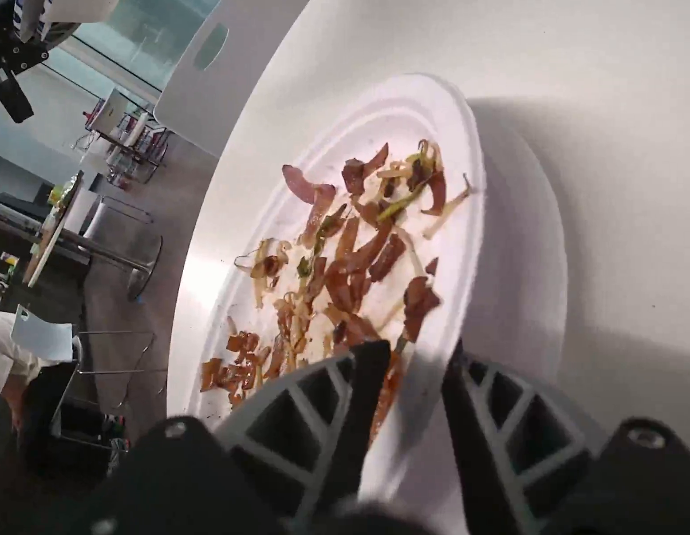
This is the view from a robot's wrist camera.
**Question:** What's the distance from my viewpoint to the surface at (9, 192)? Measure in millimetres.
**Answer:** 5031

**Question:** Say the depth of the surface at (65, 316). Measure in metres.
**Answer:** 3.715

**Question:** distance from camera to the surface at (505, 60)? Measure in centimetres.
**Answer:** 22.6

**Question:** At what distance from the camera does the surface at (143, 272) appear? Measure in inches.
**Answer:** 142.0

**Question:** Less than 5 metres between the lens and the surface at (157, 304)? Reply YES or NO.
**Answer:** YES.

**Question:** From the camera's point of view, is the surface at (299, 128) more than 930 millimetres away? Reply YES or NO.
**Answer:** NO.

